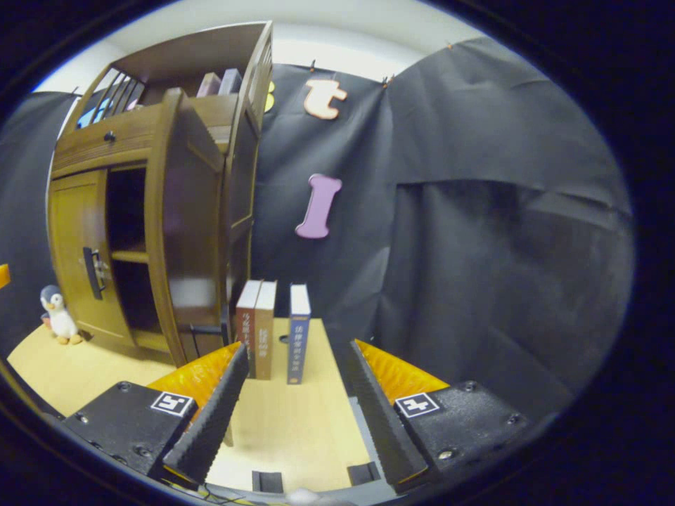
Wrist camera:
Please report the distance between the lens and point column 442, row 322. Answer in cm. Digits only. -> 66.9
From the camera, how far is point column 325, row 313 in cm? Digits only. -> 110.8
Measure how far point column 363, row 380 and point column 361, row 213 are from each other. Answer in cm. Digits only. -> 97.8
